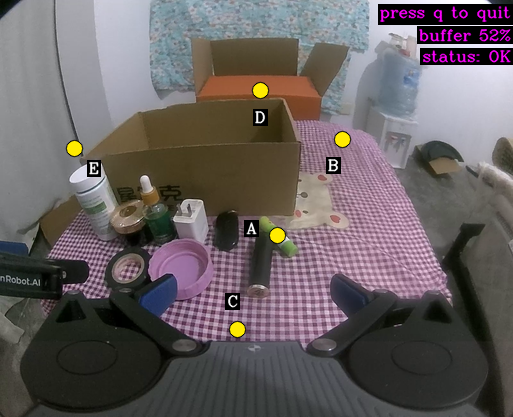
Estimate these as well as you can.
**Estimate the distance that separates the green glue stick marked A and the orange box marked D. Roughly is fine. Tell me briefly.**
Just about 0.63 meters.

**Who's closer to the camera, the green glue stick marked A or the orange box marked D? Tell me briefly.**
Closer: the green glue stick

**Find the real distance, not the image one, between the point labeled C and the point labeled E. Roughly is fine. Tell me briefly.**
Estimated: 1.33 meters.

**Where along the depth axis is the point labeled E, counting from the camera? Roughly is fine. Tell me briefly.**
About 0.99 meters from the camera.

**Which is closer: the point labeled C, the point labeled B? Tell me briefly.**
It's the point labeled C.

